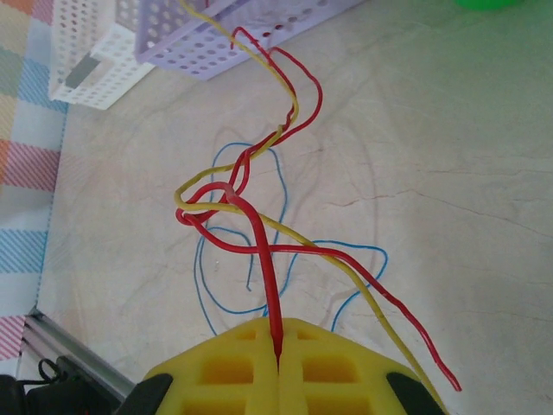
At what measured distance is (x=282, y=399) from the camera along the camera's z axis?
0.184ft

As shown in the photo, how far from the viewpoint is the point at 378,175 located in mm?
249

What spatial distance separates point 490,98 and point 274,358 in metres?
0.217

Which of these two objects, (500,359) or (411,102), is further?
(411,102)

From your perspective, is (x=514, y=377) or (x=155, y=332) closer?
(x=514, y=377)

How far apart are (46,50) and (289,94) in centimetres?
67.7

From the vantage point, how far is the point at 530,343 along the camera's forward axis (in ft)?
0.595

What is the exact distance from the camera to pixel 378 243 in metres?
0.242

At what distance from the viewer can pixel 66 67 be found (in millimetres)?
537

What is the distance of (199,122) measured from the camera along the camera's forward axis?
0.396m

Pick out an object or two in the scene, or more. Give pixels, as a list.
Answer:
- yellow wire [248,49]
- long red wire [266,267]

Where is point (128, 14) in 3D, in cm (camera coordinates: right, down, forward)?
(-17.3, -23.4, 40.4)

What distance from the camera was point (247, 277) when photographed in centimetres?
31.8

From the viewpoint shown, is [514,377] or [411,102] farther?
[411,102]

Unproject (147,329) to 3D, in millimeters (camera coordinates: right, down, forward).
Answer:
(-153, 148, 412)

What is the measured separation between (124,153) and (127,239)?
13.3 cm

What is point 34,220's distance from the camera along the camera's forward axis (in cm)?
70.6

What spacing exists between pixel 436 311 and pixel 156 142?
38.3cm
